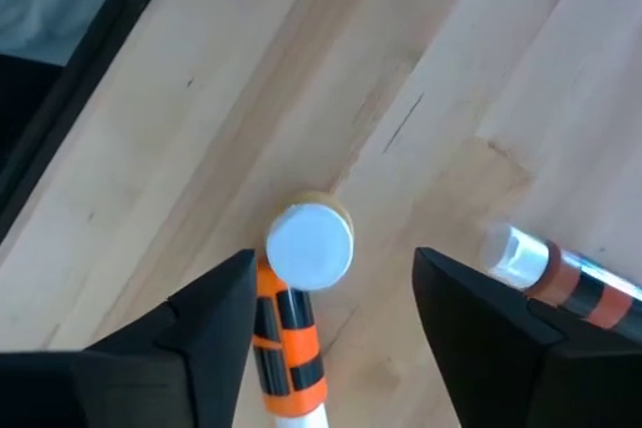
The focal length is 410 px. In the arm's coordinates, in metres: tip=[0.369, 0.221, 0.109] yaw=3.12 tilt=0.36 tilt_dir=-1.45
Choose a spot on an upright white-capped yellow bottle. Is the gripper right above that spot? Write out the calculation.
Upright white-capped yellow bottle: at (308, 243)
Where the gripper would land: (342, 260)
Error right in the image: about -0.011 m
Error up in the image: about 0.005 m
Image right, in the arm's axes = (cos(yaw), sin(yaw)) = (cos(3.12), sin(3.12)) = (-1.000, 0.022)
Image up, in the arm's axes = (-sin(yaw), cos(yaw)) = (-0.022, -1.000)
Move = error right * image right + error up * image up = -0.011 * (-1.000, 0.022) + 0.005 * (-0.022, -1.000) = (0.011, -0.005) m
New position = tip + move = (0.369, 0.221) + (0.011, -0.005) = (0.380, 0.216) m
Distance to move = sqrt(0.011^2 + (-0.005)^2) = 0.012 m
Lined up (within 0.02 m)? 0.012 < 0.02, so yes
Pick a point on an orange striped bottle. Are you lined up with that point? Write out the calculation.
Orange striped bottle: at (287, 355)
Where the gripper would land: (342, 260)
Error right in the image: about -0.024 m
Error up in the image: about -0.056 m
Image right, in the arm's axes = (cos(yaw), sin(yaw)) = (cos(3.12), sin(3.12)) = (-1.000, 0.022)
Image up, in the arm's axes = (-sin(yaw), cos(yaw)) = (-0.022, -1.000)
Move = error right * image right + error up * image up = -0.024 * (-1.000, 0.022) + (-0.056) * (-0.022, -1.000) = (0.025, 0.055) m
New position = tip + move = (0.369, 0.221) + (0.025, 0.055) = (0.394, 0.276) m
Distance to move = sqrt(0.025^2 + 0.055^2) = 0.060 m
Lined up (within 0.02 m)? 0.060 >= 0.02, so no
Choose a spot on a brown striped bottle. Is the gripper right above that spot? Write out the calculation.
Brown striped bottle: at (575, 286)
Where the gripper would land: (342, 260)
Error right in the image: about 0.115 m
Error up in the image: about -0.023 m
Image right, in the arm's axes = (cos(yaw), sin(yaw)) = (cos(3.12), sin(3.12)) = (-1.000, 0.022)
Image up, in the arm's axes = (-sin(yaw), cos(yaw)) = (-0.022, -1.000)
Move = error right * image right + error up * image up = 0.115 * (-1.000, 0.022) + (-0.023) * (-0.022, -1.000) = (-0.114, 0.026) m
New position = tip + move = (0.369, 0.221) + (-0.114, 0.026) = (0.255, 0.247) m
Distance to move = sqrt((-0.114)^2 + 0.026^2) = 0.117 m
Lined up (within 0.02 m)? 0.117 >= 0.02, so no
